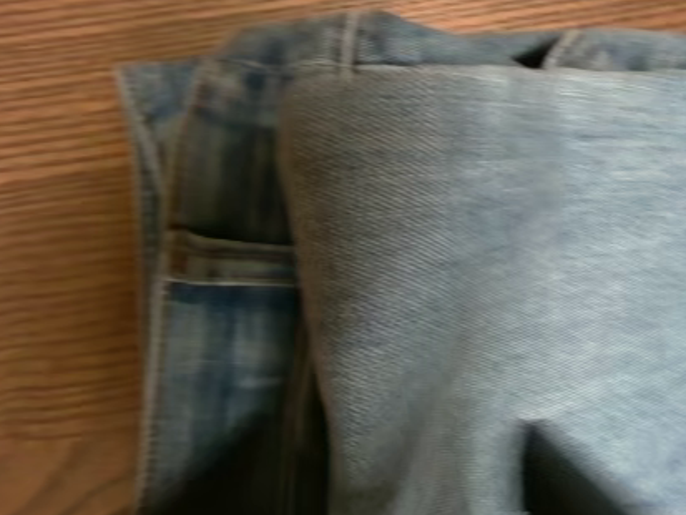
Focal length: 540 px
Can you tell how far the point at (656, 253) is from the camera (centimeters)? 19 centimetres.
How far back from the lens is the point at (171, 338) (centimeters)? 18 centimetres.
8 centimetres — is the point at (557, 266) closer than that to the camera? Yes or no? No.
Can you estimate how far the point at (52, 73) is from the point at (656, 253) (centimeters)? 21 centimetres.
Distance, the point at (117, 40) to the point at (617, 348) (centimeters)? 20 centimetres.
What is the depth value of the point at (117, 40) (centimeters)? 18 centimetres.
